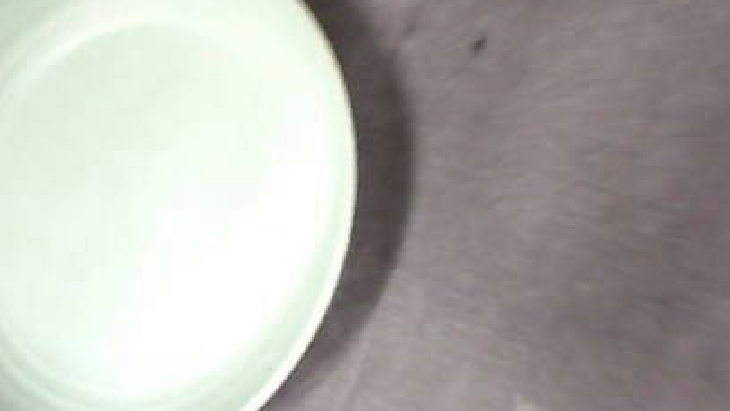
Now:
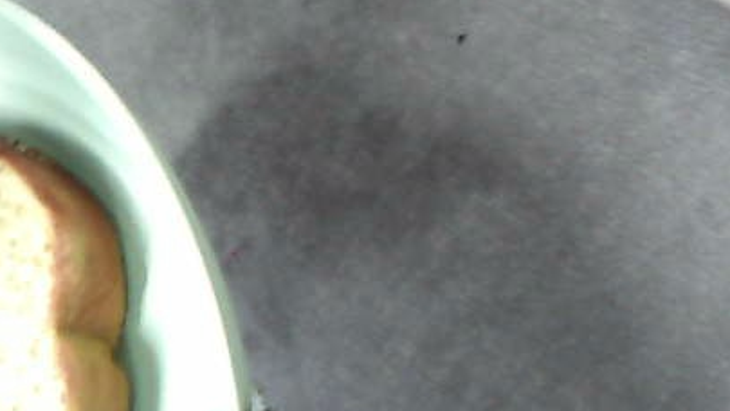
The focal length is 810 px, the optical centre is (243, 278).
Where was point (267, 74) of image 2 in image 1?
out of view
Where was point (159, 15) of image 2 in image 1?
out of view
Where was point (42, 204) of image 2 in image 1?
out of view
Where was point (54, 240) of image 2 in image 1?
out of view
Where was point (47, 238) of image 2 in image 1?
out of view
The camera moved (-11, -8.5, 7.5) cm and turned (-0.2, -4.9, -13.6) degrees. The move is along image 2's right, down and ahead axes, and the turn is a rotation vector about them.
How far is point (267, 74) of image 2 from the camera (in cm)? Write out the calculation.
Same point in image 1: out of view, so can't triangulate
Depth by eye: about 32.0 cm
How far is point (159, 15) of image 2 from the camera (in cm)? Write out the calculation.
Same point in image 1: out of view, so can't triangulate
Depth by eye: about 35.4 cm
